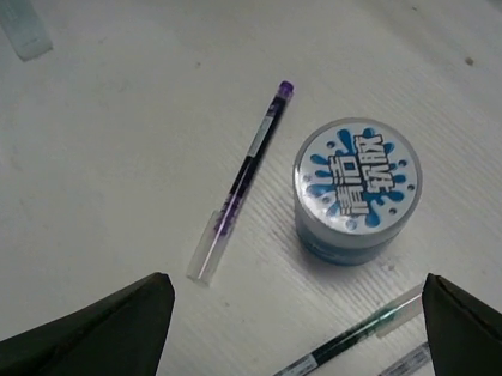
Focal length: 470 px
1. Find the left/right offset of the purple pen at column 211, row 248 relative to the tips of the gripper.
Left: 2.3 inches
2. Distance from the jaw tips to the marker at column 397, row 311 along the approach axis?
2.4 inches
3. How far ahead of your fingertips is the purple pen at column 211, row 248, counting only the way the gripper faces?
3.7 inches
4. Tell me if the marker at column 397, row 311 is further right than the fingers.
Yes
